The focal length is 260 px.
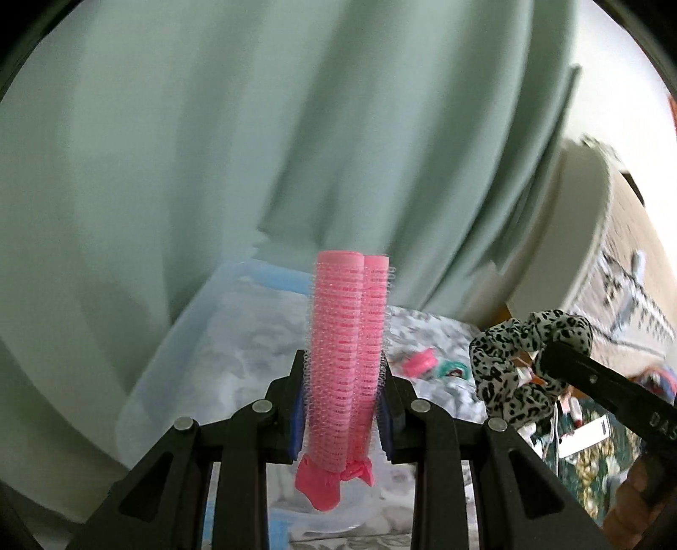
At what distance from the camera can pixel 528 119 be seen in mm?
304

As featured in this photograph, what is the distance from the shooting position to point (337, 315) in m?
0.083

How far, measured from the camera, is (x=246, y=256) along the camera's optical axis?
0.526 metres

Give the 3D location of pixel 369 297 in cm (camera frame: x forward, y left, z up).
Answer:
(8.7, -1.1, -0.3)

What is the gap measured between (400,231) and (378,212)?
0.072 meters

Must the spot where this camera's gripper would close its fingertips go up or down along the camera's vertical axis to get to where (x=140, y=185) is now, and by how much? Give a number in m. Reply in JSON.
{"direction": "up", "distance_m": 0.148}

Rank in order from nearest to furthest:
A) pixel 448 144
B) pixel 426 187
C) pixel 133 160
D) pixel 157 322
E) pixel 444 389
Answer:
1. pixel 133 160
2. pixel 444 389
3. pixel 157 322
4. pixel 448 144
5. pixel 426 187

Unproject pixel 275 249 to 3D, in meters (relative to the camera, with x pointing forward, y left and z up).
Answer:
(0.536, 0.133, 0.085)

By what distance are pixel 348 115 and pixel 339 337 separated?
376 millimetres

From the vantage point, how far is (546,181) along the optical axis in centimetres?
33.9

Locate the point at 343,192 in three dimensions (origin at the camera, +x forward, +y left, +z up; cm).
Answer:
(41.9, -0.9, 16.5)

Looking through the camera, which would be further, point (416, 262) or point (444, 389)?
point (416, 262)

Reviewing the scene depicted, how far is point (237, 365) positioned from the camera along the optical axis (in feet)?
1.261

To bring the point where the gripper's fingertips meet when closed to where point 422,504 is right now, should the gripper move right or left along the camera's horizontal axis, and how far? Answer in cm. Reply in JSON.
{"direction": "right", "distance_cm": 2.0}

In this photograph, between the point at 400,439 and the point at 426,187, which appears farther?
the point at 426,187

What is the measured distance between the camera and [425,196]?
1.452 feet

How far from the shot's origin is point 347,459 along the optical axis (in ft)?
0.286

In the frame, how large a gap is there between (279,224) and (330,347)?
0.452 meters

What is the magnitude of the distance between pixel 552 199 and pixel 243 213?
65.9 cm

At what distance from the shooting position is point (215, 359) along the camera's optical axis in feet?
1.249

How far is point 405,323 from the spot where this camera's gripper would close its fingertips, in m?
0.478

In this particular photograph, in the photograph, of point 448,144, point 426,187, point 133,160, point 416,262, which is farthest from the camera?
point 416,262

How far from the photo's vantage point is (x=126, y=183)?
0.184 meters

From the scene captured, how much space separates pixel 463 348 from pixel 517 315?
0.157m

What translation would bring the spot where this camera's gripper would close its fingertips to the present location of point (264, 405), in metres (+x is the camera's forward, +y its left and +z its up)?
(-0.051, 0.025, -0.005)

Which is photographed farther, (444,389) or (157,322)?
(157,322)

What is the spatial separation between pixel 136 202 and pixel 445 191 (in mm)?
464
